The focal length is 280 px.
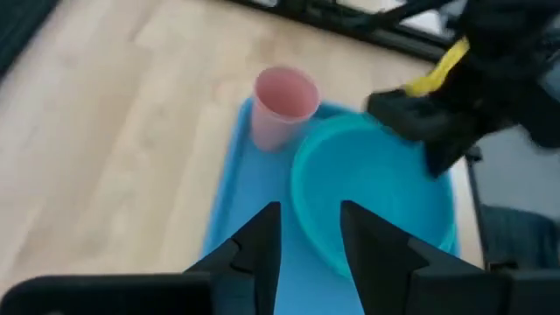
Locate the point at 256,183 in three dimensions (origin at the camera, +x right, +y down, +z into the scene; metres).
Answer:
(-0.036, 0.032, 0.399)

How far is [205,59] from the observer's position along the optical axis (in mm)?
467

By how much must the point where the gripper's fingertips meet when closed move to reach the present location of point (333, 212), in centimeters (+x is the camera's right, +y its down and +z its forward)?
(6.3, 5.5, 29.5)

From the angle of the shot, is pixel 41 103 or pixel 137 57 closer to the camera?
pixel 41 103

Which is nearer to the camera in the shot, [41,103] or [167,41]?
[41,103]

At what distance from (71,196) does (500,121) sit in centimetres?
44.6

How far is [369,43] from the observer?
23.35 inches

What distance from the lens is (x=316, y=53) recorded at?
0.539 m

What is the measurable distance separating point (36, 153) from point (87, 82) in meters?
0.118

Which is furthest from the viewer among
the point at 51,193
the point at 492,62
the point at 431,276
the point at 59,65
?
the point at 59,65

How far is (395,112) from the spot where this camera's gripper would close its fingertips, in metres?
0.135

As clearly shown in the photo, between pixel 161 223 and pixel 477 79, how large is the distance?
1.159 feet

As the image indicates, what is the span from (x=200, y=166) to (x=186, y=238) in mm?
97

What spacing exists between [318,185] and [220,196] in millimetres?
142

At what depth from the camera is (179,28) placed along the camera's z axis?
0.480 metres

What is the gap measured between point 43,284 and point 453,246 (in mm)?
499

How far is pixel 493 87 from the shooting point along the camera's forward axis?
0.679ft

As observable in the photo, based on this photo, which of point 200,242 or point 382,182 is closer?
point 200,242

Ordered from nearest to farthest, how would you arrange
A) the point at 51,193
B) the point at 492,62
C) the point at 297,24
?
the point at 492,62, the point at 51,193, the point at 297,24

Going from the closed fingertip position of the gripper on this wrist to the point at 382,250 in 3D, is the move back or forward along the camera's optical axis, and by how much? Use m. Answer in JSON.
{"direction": "back", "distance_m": 0.040}

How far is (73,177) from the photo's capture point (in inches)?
13.47

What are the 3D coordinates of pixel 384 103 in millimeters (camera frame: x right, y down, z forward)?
(78, -43, 217)

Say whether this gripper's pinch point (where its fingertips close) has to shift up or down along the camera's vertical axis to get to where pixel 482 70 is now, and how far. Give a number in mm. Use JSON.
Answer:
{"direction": "up", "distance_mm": 85}

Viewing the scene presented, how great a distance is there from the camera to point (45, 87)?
1.241 feet

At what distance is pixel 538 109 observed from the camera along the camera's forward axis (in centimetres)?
19.4

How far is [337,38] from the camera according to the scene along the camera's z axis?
572 mm

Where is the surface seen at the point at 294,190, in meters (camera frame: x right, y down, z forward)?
(0.015, 0.038, 0.359)
